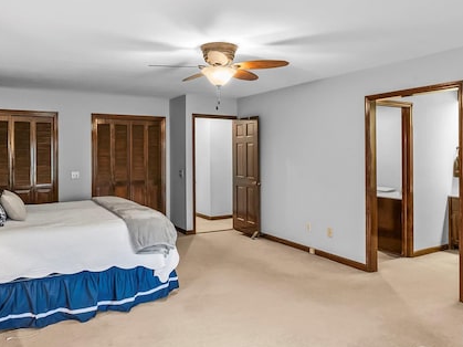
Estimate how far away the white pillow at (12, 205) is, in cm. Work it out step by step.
Edge pixels: (6, 190), (21, 221)
Real size ≈ 32.5 cm
Size in the image = √((21 - 6)² + (221 - 190)²) = 34 px
Focal length ≈ 390 px
Depth = focal length × real size / size in the image = 390 × 32.5 / 34 = 372.8 cm
